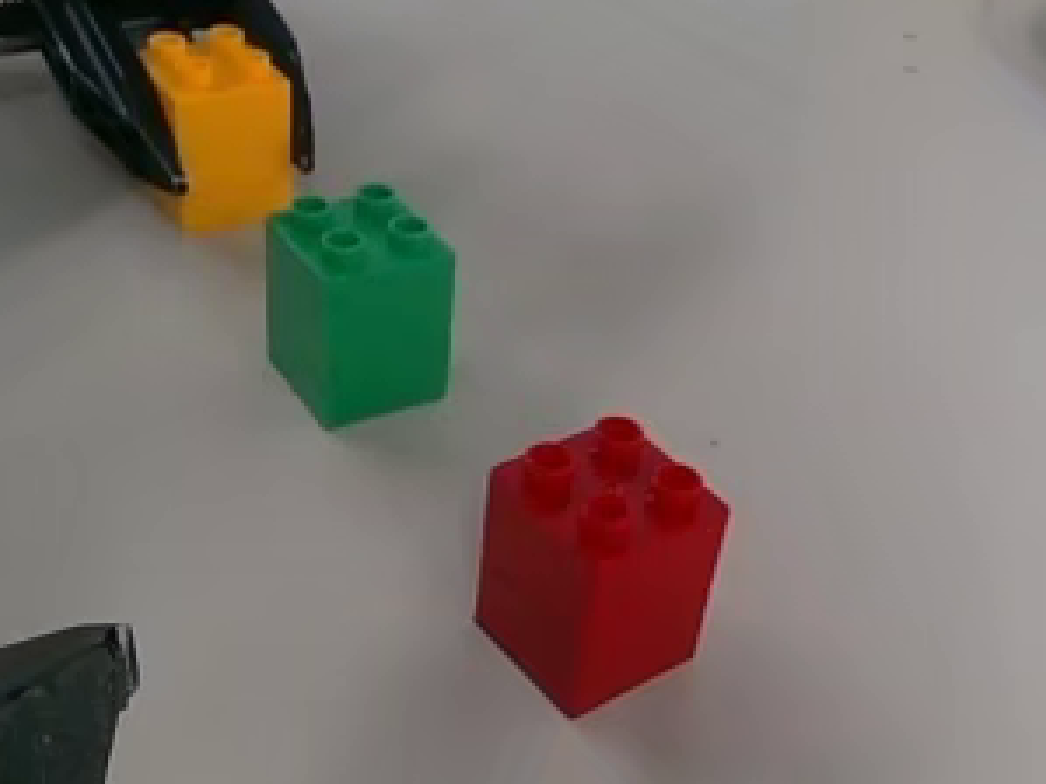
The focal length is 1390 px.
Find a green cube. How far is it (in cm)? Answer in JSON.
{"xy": [362, 281], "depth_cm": 28.8}
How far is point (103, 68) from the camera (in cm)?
35.5
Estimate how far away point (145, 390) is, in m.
0.311
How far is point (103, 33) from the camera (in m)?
0.359
